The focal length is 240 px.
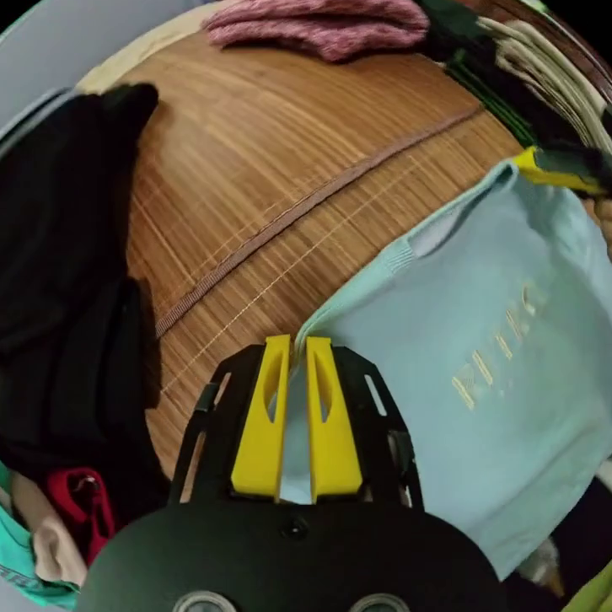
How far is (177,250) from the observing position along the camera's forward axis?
0.23m

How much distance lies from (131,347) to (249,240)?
15.5 cm

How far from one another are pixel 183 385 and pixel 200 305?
8.6 cm

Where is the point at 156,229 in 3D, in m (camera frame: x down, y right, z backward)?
(-0.094, -0.169, -0.235)

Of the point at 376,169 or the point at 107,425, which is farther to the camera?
the point at 376,169

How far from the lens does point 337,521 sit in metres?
0.04

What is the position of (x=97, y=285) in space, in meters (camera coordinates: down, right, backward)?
(-0.029, -0.205, -0.180)

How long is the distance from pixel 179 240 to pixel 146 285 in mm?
61

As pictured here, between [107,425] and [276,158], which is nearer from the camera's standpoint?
[107,425]

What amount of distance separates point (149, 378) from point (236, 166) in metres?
0.26

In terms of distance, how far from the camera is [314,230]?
9.37 inches

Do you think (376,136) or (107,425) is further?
(376,136)

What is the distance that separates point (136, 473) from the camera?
16.9 centimetres

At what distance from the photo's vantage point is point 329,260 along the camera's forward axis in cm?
23.4

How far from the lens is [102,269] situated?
0.619ft

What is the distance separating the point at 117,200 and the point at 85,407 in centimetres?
25.5

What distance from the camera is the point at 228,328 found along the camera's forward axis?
22.5 centimetres

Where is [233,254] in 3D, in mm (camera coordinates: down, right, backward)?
(-53, -72, -230)

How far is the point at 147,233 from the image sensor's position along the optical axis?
0.771ft

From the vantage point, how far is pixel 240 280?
0.756 feet

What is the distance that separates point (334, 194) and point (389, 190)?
63 mm
